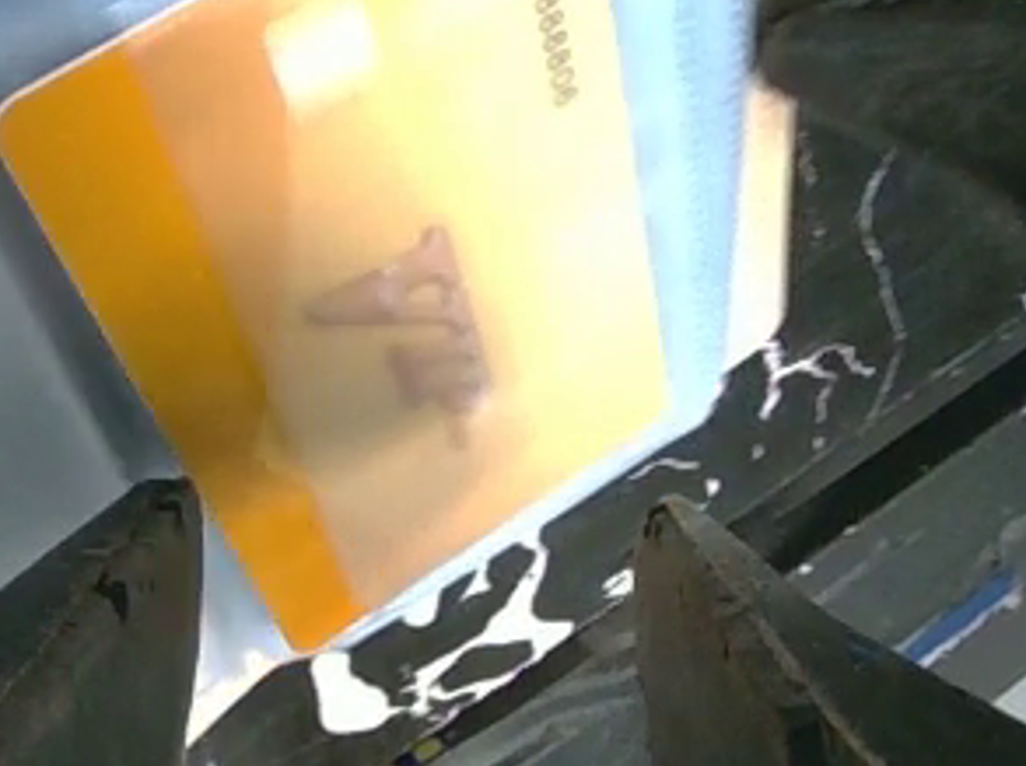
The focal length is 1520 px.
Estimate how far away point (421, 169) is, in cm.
14.0
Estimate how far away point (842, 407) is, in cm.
23.7
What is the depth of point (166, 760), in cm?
13.0
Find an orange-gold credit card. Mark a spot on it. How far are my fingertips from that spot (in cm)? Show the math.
Where the fingertips would meet: at (410, 521), depth ≈ 14.9 cm
Orange-gold credit card: at (323, 169), depth ≈ 13.3 cm
Forward = object depth - fingertip depth = 13.3 - 14.9 = -1.6 cm
Right of the fingertips ≈ -0.7 cm
Down from the fingertips ≈ -3.3 cm
Total distance = √(forward² + right² + down²) = √((-1.6)² + (-0.7)² + (-3.3)²) = 3.7 cm
